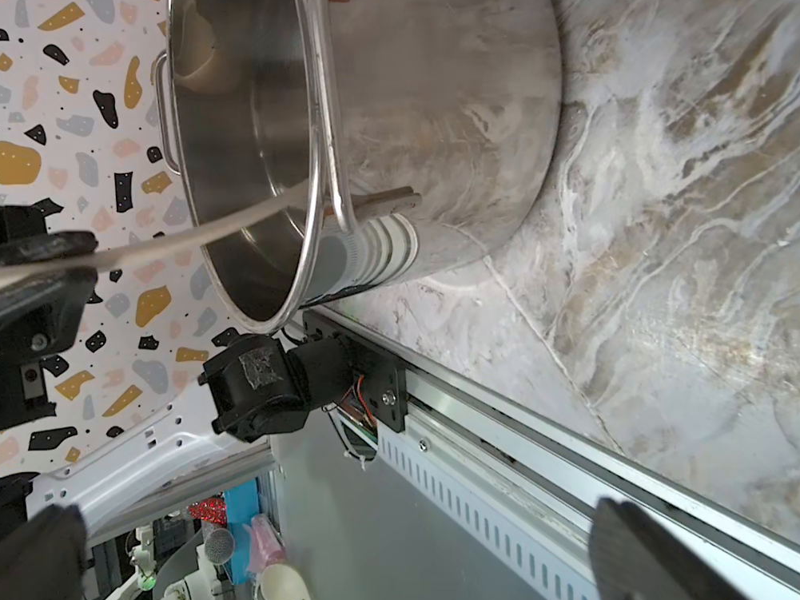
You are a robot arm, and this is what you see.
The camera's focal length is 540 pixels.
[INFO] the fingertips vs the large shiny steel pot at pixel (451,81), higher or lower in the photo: Lower.
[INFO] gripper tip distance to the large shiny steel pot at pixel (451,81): 8.6 in.
